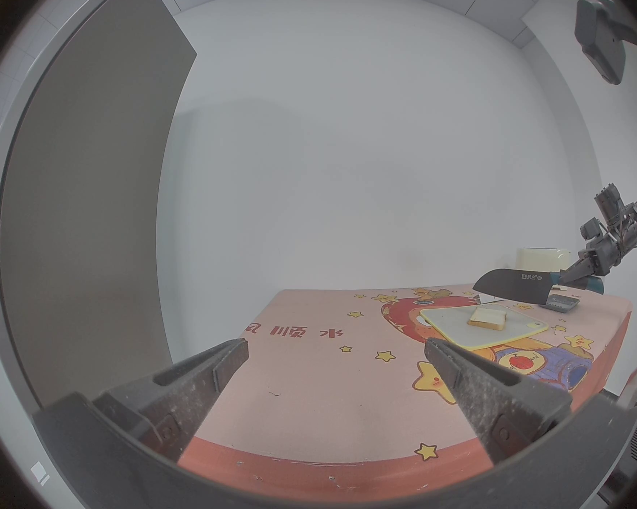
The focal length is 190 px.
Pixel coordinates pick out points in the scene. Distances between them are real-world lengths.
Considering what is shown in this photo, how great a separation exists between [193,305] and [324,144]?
2.700 ft

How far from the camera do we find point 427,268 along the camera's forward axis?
0.66 metres

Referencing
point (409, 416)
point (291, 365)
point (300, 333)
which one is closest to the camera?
point (409, 416)

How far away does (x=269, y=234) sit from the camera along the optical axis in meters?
0.67

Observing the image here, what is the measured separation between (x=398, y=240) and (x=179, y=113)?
1150mm

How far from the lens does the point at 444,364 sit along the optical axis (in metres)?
0.07

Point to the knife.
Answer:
(514, 286)

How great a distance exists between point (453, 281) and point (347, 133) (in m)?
0.73

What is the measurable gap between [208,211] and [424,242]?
0.84 m

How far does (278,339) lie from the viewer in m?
0.32

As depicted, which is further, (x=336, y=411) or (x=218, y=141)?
(x=218, y=141)

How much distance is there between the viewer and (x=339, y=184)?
0.66 m

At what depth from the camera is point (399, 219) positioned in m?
0.66

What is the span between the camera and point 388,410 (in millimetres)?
154

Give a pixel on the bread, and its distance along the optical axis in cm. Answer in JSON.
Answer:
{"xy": [489, 318], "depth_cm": 29.6}

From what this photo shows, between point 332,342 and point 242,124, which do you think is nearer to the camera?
point 332,342

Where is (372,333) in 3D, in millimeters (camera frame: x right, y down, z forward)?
(99, 151, 333)

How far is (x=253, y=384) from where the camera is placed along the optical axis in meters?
0.20

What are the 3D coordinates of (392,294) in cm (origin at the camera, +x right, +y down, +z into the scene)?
(24.2, 13.4, 58.8)
